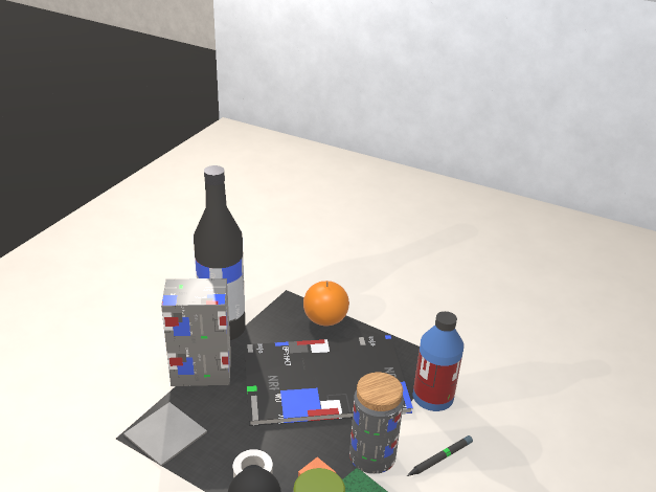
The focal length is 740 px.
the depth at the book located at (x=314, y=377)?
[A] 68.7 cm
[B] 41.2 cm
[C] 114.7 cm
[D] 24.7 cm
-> [C] 114.7 cm
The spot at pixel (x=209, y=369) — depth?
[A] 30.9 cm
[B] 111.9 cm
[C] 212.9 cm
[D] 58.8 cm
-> [B] 111.9 cm
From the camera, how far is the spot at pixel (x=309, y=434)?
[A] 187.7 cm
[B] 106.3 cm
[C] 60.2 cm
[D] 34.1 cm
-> [B] 106.3 cm
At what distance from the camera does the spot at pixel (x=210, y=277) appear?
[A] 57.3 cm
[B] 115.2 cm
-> [B] 115.2 cm
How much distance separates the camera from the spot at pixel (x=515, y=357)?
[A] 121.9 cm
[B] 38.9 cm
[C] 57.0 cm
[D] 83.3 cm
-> [A] 121.9 cm
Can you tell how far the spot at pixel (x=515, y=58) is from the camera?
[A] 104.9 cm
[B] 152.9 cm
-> [B] 152.9 cm
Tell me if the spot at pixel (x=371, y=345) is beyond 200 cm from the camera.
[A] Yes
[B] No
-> [B] No
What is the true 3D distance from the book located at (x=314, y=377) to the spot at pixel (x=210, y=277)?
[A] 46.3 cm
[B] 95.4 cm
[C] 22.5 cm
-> [C] 22.5 cm
